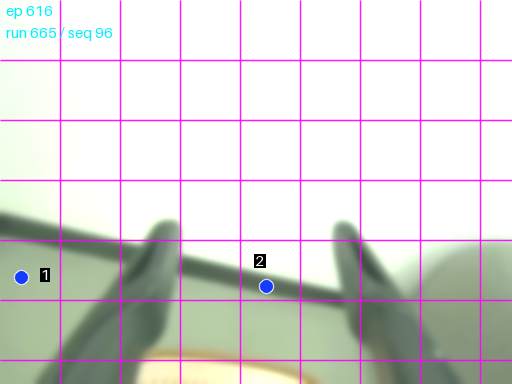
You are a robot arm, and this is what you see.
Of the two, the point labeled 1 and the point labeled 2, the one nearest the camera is the point labeled 1.
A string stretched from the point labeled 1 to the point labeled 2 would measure 44 cm.
